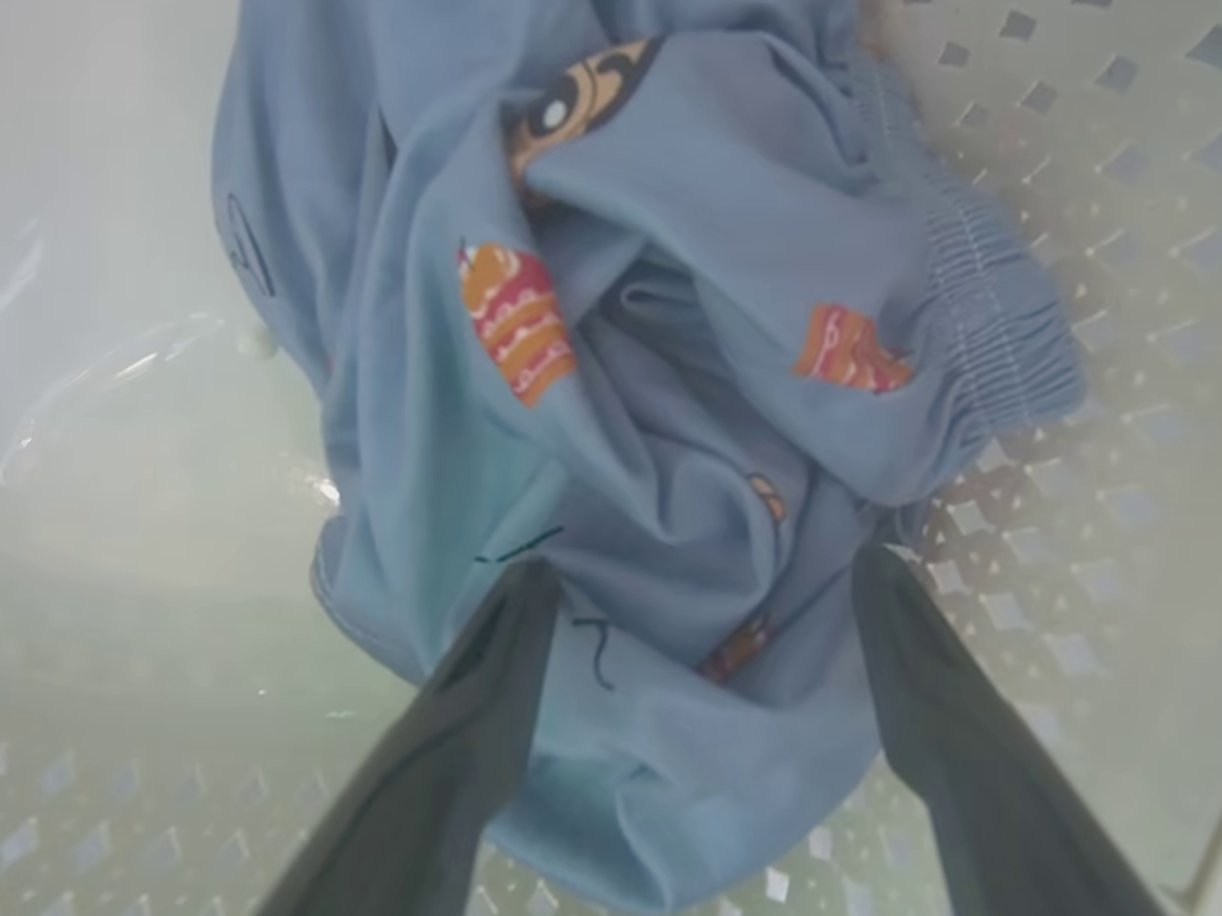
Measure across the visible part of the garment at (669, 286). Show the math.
Real size ≈ 10.7 cm
Endpoints: (341, 500), (915, 126)
Size in the image = sqrt((915 - 341)^2 + (500 - 126)^2) = 685 px
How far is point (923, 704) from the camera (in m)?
0.08
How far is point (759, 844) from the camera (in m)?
0.11
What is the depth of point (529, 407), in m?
0.09
